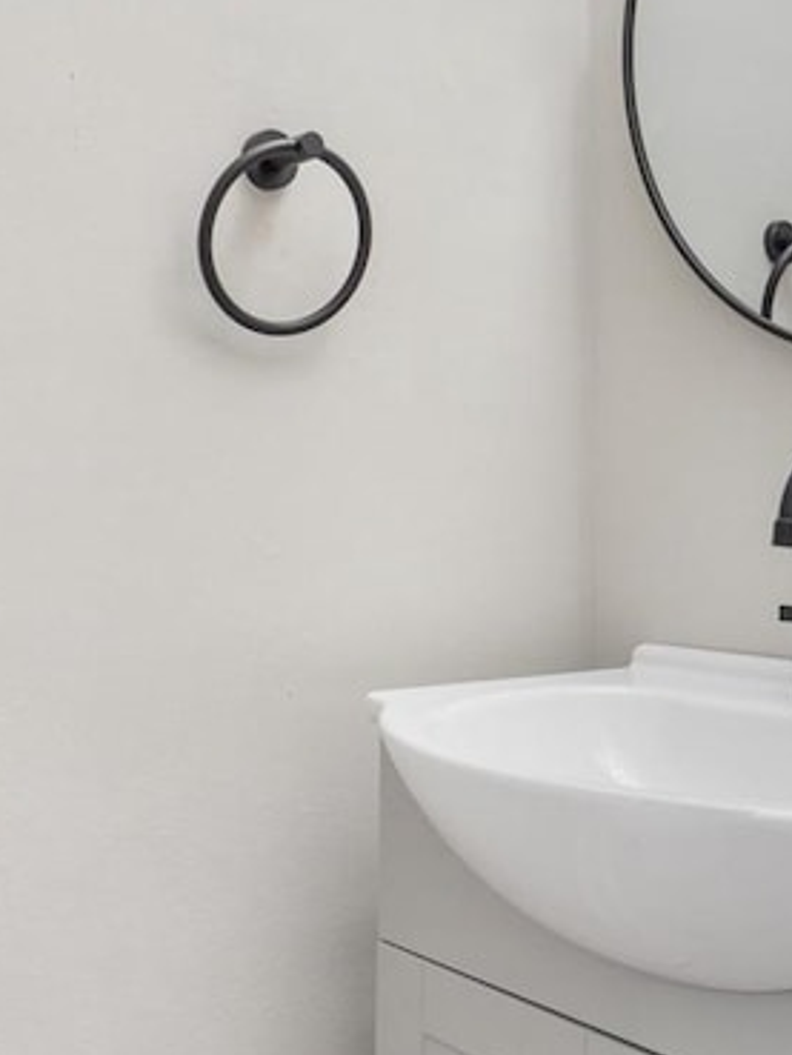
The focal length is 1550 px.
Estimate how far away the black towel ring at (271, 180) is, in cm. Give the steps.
Endpoints: (281, 131), (281, 341)
Actual size ≈ 18.4 cm
Size in pixels = 341 − 131 = 210 px
Distance from the camera = focal length × actual size ÷ size in pixels = 1550 × 18.4 ÷ 210 = 135.8 cm
